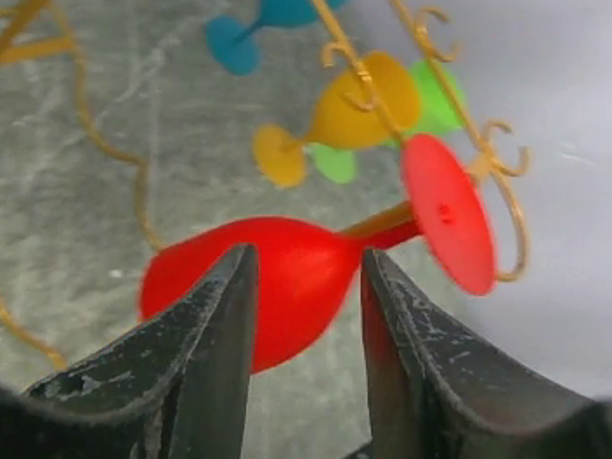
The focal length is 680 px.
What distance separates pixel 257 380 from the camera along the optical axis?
629mm

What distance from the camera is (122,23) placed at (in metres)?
0.652

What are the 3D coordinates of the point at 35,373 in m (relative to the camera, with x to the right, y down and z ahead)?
(-0.192, 0.102, 0.491)

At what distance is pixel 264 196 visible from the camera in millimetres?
711

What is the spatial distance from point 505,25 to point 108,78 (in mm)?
514

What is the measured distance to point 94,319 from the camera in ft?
1.758

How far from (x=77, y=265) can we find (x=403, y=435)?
0.489 m

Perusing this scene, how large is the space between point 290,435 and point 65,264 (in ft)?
0.845

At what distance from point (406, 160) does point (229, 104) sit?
47.8 cm

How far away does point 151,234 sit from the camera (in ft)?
1.951

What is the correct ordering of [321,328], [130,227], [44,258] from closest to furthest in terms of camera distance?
1. [321,328]
2. [44,258]
3. [130,227]

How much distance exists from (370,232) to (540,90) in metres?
0.607

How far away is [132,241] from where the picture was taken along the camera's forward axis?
582mm

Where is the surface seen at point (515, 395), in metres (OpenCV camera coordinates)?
(0.023, 0.018, 0.074)

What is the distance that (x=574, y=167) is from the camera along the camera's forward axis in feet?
2.702

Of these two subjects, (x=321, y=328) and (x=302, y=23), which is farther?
(x=302, y=23)

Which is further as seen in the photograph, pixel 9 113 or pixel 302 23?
pixel 302 23

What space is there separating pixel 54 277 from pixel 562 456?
0.527 meters

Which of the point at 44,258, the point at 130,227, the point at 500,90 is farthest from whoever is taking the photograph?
the point at 500,90

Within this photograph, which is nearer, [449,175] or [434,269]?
[449,175]

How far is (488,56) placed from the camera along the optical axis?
2.870ft

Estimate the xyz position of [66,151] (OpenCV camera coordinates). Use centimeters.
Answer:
(-20.0, -6.6, 56.5)

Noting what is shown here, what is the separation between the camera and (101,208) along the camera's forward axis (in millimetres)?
571
